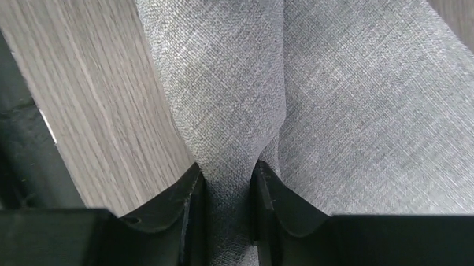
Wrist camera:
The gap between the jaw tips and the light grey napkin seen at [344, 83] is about 6.6 cm.
